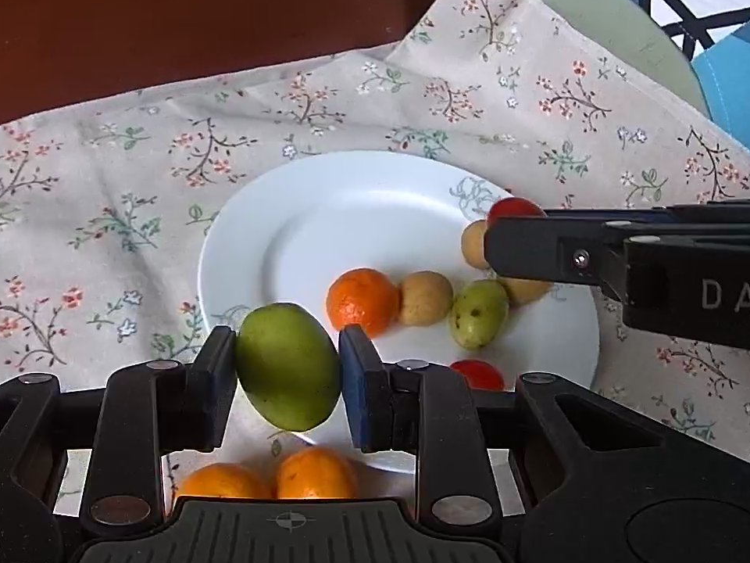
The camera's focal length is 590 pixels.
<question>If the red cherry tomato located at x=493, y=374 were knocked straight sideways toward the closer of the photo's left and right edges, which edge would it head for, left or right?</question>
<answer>right</answer>
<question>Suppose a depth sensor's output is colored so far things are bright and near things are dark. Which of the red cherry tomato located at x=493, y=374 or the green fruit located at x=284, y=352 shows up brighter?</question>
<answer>the red cherry tomato</answer>
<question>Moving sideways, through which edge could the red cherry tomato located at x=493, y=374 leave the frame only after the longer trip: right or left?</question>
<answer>left</answer>
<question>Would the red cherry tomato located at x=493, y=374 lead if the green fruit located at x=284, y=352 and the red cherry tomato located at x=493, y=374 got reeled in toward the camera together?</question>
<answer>no</answer>
